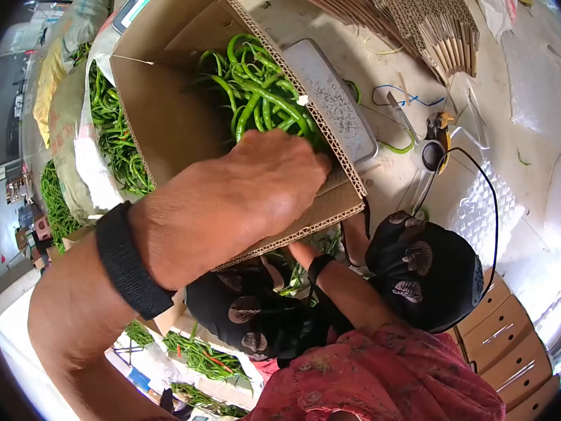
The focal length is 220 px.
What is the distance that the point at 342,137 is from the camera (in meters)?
0.45

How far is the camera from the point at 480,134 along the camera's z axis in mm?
396

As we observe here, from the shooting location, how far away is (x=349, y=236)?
1.808 ft

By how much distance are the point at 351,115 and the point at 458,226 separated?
446mm

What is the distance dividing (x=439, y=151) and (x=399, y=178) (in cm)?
14.4

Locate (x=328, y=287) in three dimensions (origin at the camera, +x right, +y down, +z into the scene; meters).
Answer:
(0.084, 0.137, 0.359)

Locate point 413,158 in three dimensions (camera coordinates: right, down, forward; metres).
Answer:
(0.360, -0.139, 0.495)

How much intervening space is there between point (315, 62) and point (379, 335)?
1.766ft

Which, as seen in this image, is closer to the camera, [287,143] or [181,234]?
[181,234]

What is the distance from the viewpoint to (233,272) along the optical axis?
1.142 ft

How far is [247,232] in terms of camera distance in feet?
0.38

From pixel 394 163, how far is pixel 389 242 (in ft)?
0.93

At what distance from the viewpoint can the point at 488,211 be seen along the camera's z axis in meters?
0.44

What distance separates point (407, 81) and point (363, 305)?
549 mm

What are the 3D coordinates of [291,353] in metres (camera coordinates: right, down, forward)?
(0.018, 0.272, 0.344)

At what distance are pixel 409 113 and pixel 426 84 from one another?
10.5 centimetres

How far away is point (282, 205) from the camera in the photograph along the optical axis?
131 millimetres

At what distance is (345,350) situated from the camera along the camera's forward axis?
0.735ft

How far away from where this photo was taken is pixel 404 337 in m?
0.20
